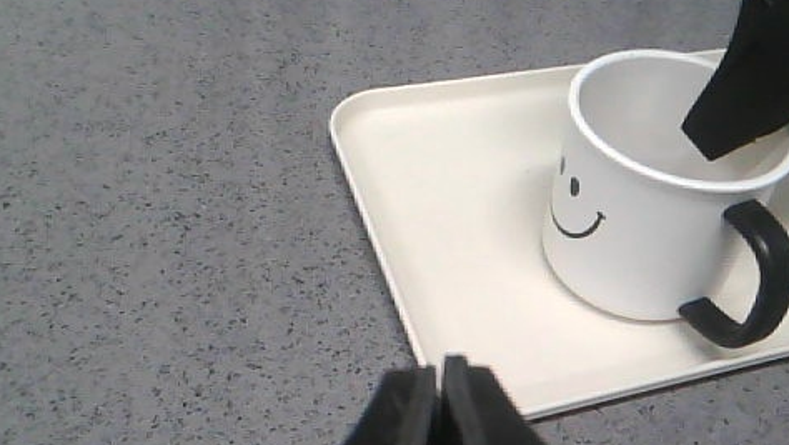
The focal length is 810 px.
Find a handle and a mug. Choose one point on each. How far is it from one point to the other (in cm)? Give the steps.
Handle: pixel (759, 227), depth ≈ 29.6 cm
Mug: pixel (645, 217), depth ≈ 30.5 cm
Gap across the image ≈ 3.9 cm
Depth gap = 30.5 - 29.6 = 0.9 cm
Total distance = √(gap across the image² + depth gap²) = √(3.9² + 0.9²) = 4.0 cm
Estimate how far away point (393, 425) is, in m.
0.10
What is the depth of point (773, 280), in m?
0.30
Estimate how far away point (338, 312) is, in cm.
35.2
